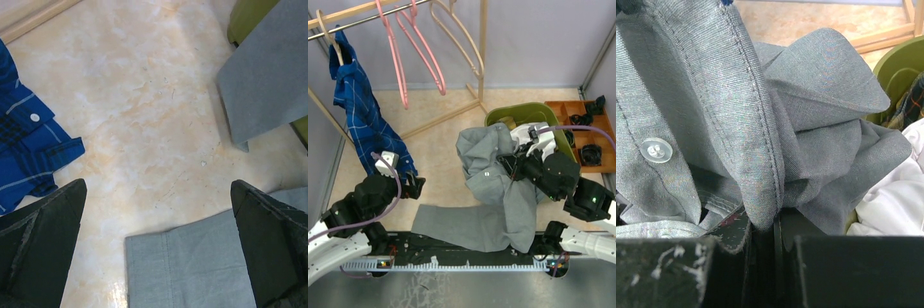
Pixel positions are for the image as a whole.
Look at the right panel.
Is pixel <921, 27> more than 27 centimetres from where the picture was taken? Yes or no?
yes

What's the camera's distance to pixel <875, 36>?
0.533 metres

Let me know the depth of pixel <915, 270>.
0.031 metres

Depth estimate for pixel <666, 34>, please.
0.081 metres

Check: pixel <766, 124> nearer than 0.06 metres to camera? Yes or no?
no

